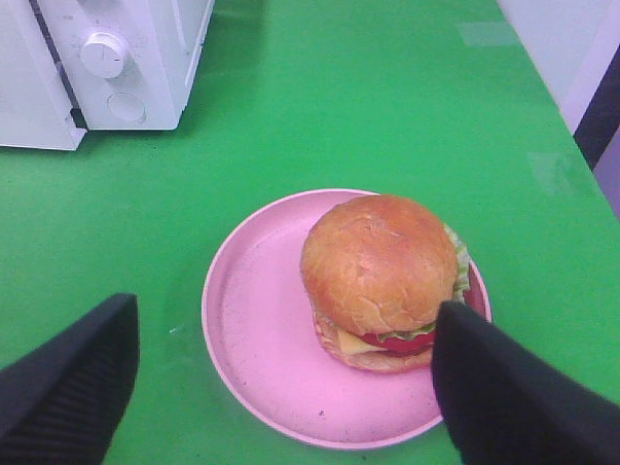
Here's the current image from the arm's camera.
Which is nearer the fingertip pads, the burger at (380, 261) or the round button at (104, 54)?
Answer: burger
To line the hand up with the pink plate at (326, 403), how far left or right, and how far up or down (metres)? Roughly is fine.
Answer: 0.03 to the right, then 0.18 down
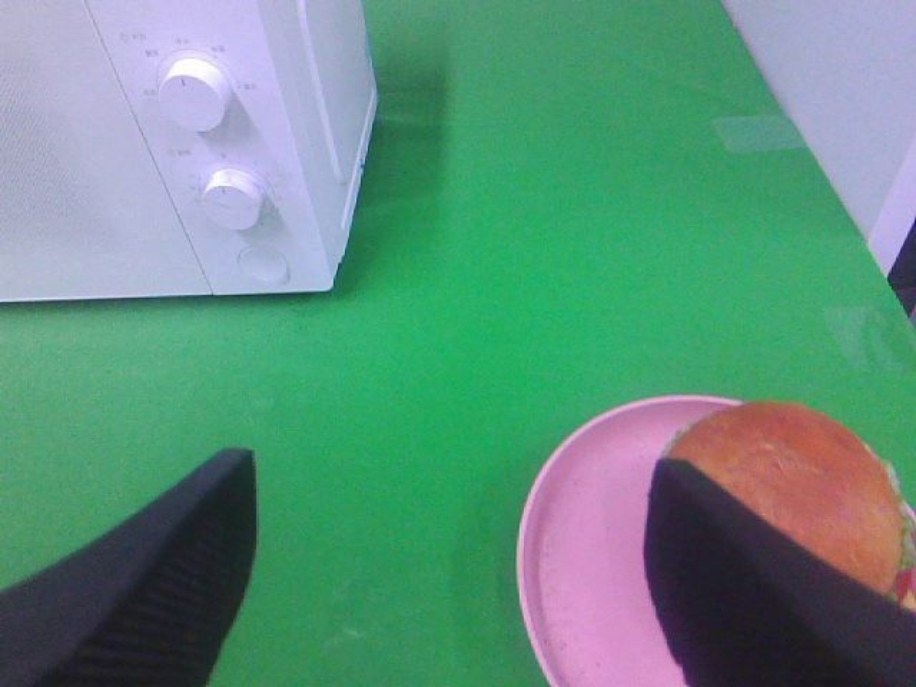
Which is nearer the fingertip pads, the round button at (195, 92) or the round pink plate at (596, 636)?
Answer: round pink plate
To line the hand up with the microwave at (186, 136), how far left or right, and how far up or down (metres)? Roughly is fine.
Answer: 0.16 to the left, then 0.02 up
